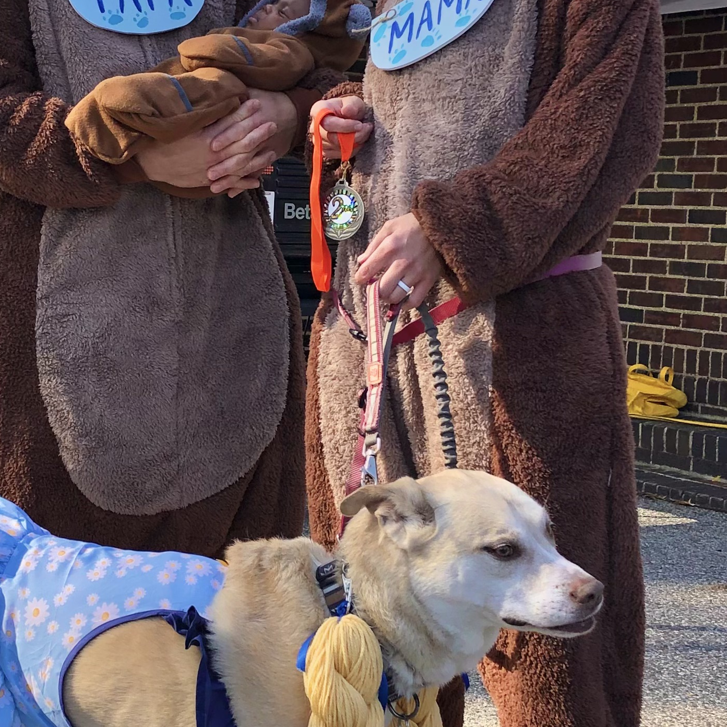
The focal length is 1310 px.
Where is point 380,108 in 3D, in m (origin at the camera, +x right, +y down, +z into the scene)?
(0.03, -0.45, 2.34)

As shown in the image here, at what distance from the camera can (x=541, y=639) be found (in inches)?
84.4

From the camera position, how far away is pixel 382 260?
6.85 feet

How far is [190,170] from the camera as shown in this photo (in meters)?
2.30

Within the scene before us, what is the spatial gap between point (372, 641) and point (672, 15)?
7.03 meters

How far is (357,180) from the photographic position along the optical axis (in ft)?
7.69

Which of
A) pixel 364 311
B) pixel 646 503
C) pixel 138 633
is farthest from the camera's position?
pixel 646 503

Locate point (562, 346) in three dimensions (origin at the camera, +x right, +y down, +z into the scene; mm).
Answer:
(316, -27, 2131)

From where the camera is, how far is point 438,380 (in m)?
2.19

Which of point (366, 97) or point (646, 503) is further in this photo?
point (646, 503)

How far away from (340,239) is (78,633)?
33.6 inches

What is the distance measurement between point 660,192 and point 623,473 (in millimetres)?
6268

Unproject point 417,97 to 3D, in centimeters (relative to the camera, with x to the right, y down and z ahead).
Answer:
(9, -45, 225)

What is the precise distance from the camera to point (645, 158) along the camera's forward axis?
213cm

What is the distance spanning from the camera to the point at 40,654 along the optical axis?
1.93m

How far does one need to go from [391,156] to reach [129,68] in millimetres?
555

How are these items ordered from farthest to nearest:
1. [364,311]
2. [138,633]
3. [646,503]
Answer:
1. [646,503]
2. [364,311]
3. [138,633]

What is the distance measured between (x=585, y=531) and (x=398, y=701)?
1.39ft

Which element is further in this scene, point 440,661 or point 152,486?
point 152,486

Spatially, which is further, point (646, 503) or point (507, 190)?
point (646, 503)

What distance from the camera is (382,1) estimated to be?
2416mm

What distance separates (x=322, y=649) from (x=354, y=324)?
0.71 m

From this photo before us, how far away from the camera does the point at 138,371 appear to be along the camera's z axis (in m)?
2.39
